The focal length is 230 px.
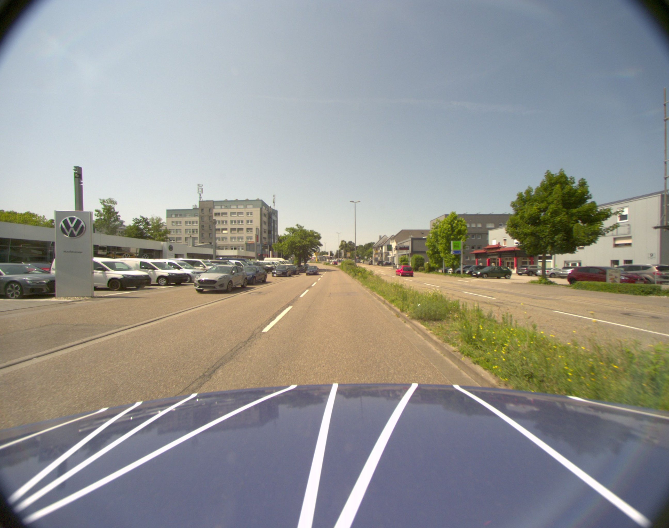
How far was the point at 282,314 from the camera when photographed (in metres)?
8.04

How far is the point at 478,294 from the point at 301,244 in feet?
114

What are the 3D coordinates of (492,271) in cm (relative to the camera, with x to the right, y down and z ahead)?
(1672, 55, 2510)

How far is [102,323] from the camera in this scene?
22.0 ft

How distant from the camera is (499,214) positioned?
196ft

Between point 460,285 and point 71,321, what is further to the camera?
point 460,285

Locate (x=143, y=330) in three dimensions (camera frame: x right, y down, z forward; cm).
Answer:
(-524, 173, 638)

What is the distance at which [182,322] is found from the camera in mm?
7061

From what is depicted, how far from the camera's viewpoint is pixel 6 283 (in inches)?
378

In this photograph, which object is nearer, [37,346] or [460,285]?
[37,346]

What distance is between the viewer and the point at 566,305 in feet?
32.8

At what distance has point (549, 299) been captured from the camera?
38.6 ft

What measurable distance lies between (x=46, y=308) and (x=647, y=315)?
21124 mm

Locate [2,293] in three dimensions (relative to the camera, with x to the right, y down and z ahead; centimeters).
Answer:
(-1355, 109, 955)

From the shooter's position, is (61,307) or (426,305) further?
(61,307)

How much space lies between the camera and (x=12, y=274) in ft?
35.3

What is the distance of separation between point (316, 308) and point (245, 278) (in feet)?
28.4

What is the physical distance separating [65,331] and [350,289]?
38.1 ft

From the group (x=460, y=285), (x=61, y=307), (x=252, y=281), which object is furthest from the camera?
(x=460, y=285)

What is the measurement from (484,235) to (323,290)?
60054mm

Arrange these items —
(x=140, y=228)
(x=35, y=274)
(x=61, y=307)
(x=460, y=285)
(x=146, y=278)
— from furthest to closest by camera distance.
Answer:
1. (x=140, y=228)
2. (x=460, y=285)
3. (x=146, y=278)
4. (x=35, y=274)
5. (x=61, y=307)

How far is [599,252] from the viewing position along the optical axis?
30.2 meters

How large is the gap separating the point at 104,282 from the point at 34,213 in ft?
288
